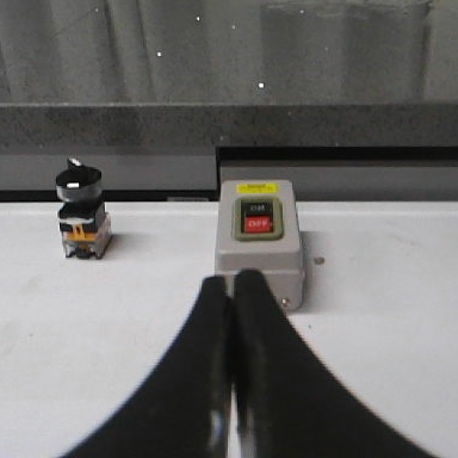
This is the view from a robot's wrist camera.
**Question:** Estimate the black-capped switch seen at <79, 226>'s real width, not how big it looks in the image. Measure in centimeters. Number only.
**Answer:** 4

